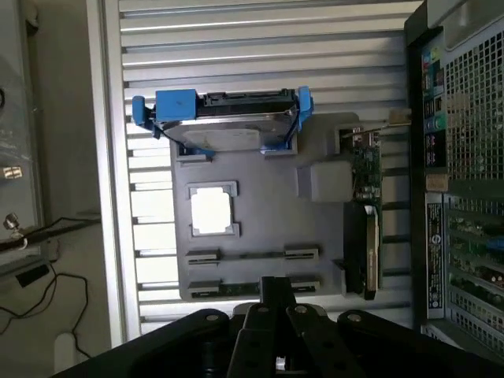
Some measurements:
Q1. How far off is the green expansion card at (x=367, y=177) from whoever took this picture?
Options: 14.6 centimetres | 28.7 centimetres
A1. 28.7 centimetres

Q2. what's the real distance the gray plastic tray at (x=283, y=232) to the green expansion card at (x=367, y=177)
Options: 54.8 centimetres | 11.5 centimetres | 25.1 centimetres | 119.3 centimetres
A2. 11.5 centimetres

